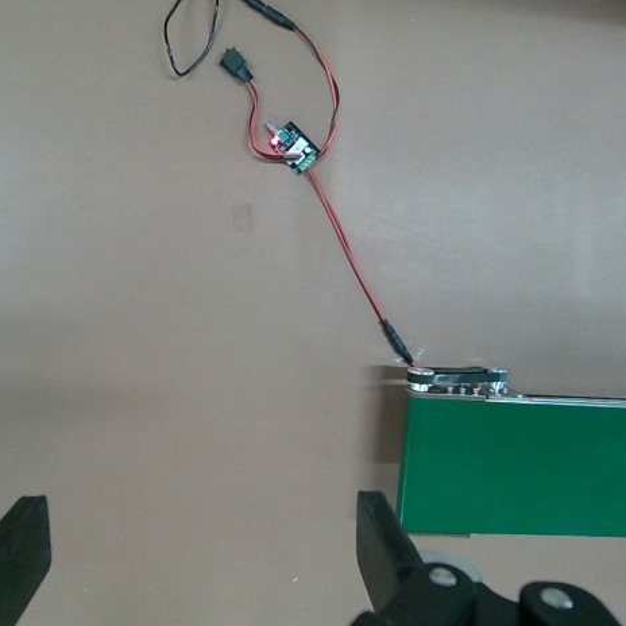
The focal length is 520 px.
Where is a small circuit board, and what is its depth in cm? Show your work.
Pixel: (286, 140)
Edges: (269, 123), (310, 164)
Span in pixels = √((310 - 269)² + (164 - 123)²) = 58 px
Real span ≈ 6.4 cm
Depth = focal length × real span / span in pixels = 520 × 6.4 / 58 = 57.4 cm
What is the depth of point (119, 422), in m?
0.60
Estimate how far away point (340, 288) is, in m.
0.60
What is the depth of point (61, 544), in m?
0.61
